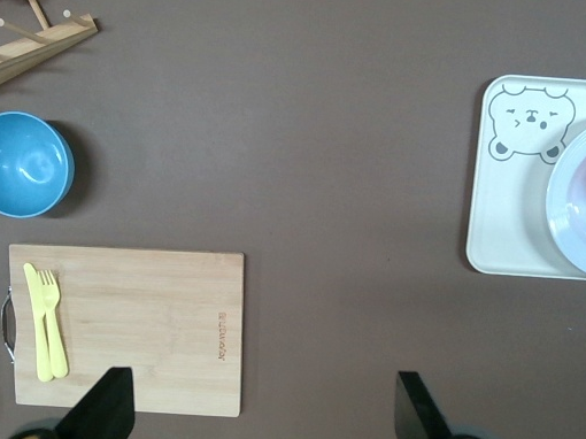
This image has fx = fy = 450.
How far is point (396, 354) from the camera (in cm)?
63.5
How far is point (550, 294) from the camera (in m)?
0.619
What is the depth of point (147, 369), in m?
0.635
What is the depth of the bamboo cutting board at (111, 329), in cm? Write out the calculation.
Actual size ≈ 32.5 cm
Opposite edges: (16, 325), (241, 335)
Apparent size = √((241 - 16)² + (335 - 325)²) = 225 px
Depth = focal length × actual size / apparent size = 450 × 32.5 / 225 = 65.0 cm
